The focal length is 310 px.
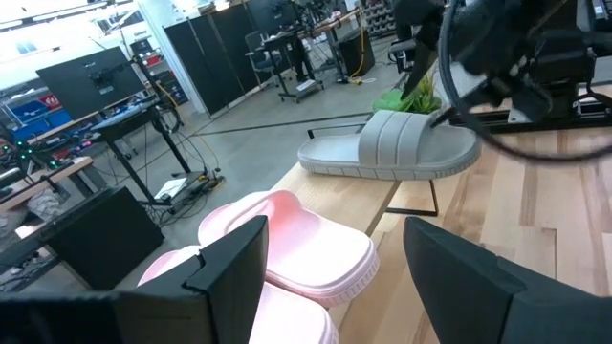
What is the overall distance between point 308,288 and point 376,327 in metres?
0.195

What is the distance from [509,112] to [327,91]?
3.978 m

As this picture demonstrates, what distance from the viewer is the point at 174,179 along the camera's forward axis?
10.858 ft

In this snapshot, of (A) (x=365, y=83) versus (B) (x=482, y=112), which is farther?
(A) (x=365, y=83)

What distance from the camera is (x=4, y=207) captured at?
2.086 m

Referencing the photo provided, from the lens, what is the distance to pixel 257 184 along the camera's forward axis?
8.989 feet

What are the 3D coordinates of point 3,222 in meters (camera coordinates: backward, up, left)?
(-2.288, -0.353, 2.278)

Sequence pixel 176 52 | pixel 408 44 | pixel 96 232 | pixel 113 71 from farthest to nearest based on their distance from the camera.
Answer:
pixel 176 52 > pixel 113 71 > pixel 96 232 > pixel 408 44

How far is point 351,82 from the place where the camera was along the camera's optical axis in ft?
14.393

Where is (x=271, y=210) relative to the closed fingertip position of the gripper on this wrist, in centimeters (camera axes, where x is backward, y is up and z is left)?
(-24.0, -2.1, 5.3)

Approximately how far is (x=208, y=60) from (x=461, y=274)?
18.243 feet

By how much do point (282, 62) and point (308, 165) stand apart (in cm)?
469.4

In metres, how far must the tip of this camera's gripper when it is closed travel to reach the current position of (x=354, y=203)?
0.277

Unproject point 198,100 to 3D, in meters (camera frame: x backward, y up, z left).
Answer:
(-5.138, 1.233, 1.837)

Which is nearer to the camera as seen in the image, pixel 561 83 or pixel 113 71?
pixel 561 83

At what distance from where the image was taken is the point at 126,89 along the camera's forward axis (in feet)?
9.031

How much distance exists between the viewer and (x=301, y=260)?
28.7cm

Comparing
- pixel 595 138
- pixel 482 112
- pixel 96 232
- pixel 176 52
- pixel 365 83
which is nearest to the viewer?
pixel 595 138

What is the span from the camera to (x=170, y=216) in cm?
284.0

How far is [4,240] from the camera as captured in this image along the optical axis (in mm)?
2304

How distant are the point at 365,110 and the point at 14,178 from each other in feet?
10.024

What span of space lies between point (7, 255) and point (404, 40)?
2.802 meters

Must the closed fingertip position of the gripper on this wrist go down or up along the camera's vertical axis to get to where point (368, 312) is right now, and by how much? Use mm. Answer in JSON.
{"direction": "down", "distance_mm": 167}

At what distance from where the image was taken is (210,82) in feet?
16.826

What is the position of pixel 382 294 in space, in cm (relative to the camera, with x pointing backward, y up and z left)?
(-43.1, -16.8, -10.4)

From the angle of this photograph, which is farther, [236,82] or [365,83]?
[236,82]

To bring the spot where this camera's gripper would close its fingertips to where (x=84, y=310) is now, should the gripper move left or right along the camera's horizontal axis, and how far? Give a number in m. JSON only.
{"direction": "left", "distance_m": 0.036}
